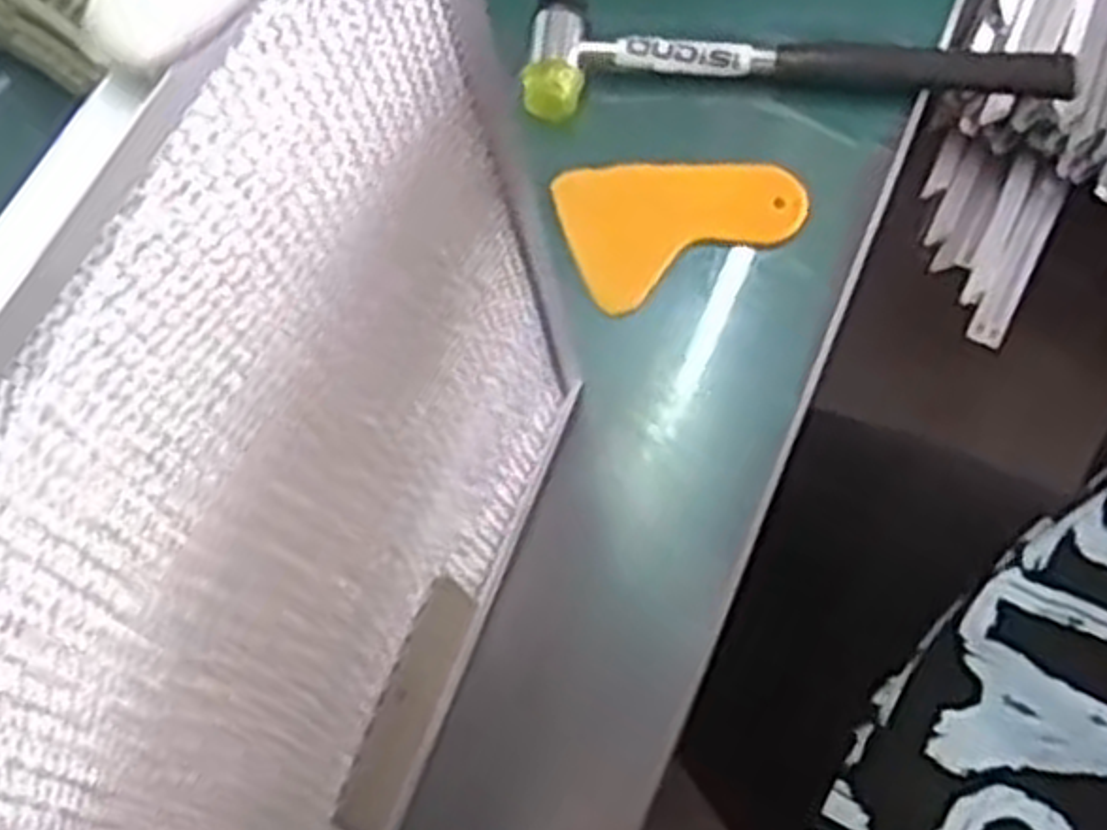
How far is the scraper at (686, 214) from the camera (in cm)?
61.1
